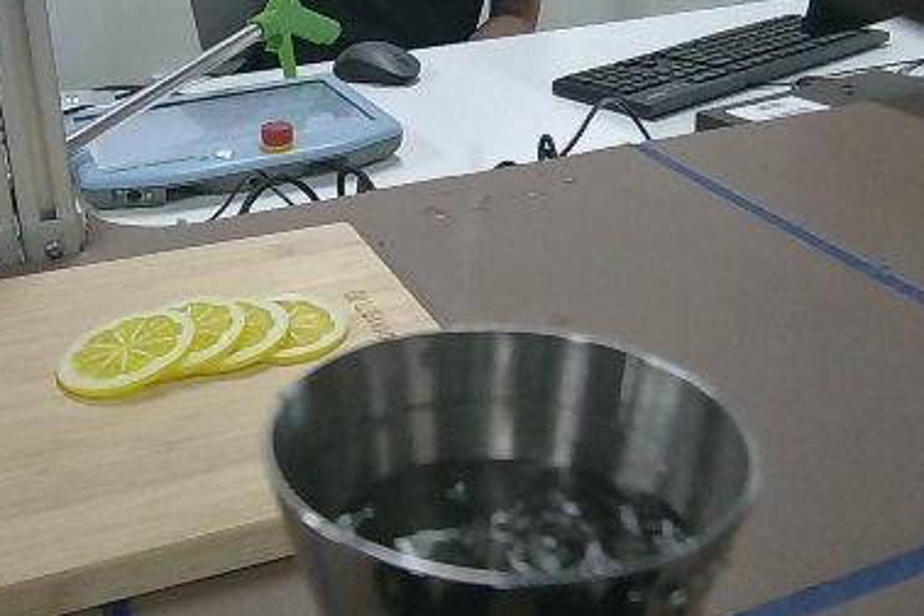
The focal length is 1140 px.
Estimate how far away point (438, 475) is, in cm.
13.9
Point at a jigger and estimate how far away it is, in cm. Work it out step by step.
Position in the image: (507, 614)
Edges: (297, 554), (722, 554)
Span in the image = 722 − 297 = 425 px
Real span ≈ 4.0 cm
Depth = focal length × real span / span in the image = 1140 × 4.0 / 425 = 10.7 cm
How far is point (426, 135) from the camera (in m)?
1.125
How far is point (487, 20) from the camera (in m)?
1.832
